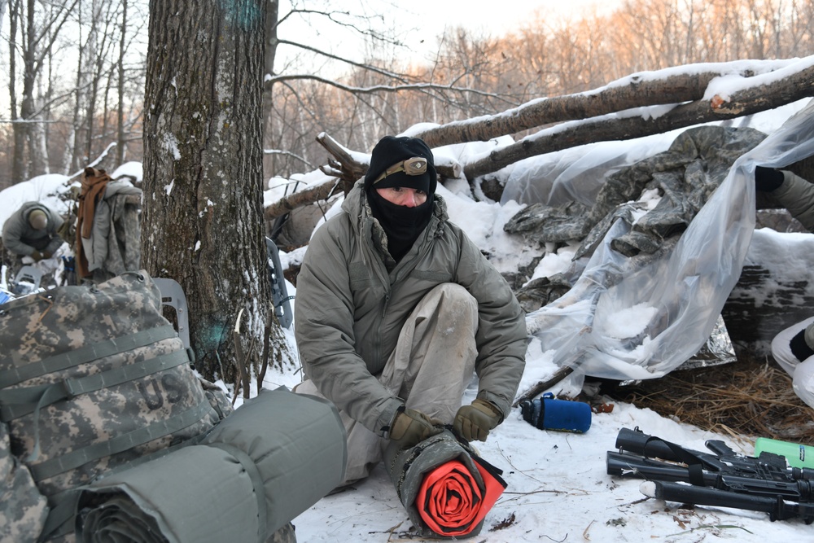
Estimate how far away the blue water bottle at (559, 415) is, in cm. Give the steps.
Endpoints: (519, 405), (591, 412)
Real size ≈ 33.6 cm
Size in the image = √((591 − 519)² + (412 − 405)²) = 72 px
Focal length ≈ 610 px
Distance = focal length × real size / size in the image = 610 × 33.6 / 72 = 284.7 cm
